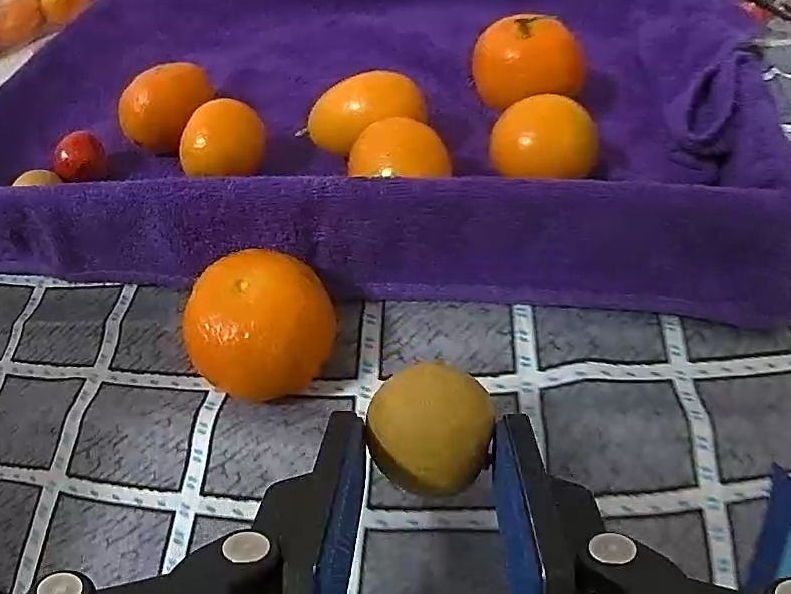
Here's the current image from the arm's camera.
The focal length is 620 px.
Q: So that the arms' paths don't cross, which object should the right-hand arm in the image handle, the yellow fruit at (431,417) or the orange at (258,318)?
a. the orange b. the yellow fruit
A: b.
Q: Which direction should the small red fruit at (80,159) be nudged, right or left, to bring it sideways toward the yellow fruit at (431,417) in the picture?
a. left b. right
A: b.
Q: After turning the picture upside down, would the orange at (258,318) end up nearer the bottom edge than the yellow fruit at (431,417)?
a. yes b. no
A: a.
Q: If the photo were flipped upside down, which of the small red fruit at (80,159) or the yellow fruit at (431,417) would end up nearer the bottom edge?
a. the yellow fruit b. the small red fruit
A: b.
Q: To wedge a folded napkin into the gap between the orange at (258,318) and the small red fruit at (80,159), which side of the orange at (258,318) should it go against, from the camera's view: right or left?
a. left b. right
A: a.
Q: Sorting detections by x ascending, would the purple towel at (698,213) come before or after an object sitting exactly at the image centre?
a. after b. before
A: a.
